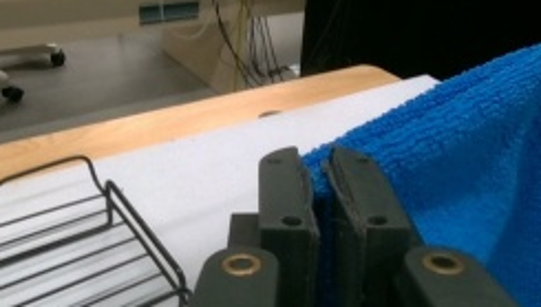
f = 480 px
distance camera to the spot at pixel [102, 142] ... 0.489 metres
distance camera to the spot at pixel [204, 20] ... 1.616 metres
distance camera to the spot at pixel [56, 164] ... 0.442 metres
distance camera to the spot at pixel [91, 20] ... 1.416 metres
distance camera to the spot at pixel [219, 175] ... 0.433 metres
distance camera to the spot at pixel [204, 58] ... 1.921 metres
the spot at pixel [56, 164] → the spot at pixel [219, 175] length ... 0.153 metres
